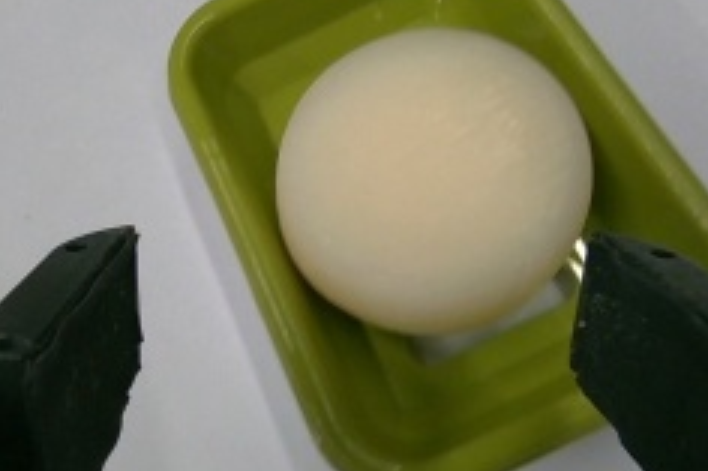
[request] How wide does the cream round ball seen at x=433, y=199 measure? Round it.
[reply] ~0.06 m
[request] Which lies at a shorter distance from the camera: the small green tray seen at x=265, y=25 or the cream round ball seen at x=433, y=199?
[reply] the cream round ball
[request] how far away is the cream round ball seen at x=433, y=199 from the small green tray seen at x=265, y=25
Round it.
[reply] ~0.07 m
